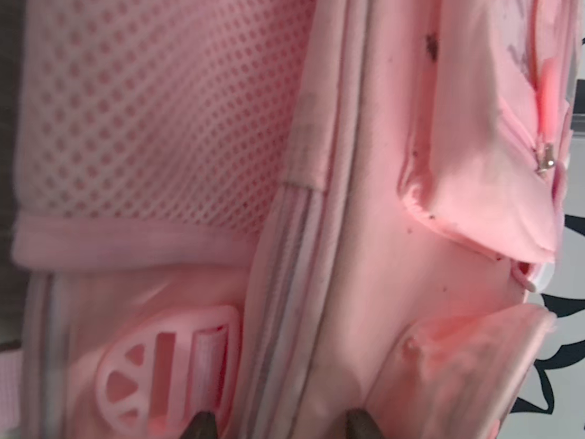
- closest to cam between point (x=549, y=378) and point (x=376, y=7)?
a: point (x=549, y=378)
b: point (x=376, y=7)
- b: point (x=376, y=7)
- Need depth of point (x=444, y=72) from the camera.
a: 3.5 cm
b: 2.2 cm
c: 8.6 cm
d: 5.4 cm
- c: 8.6 cm
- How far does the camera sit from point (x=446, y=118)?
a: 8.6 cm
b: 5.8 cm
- a: 8.6 cm
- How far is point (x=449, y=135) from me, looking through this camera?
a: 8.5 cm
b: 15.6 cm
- a: 8.5 cm
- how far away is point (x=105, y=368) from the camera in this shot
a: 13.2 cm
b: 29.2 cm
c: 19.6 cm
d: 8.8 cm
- d: 8.8 cm
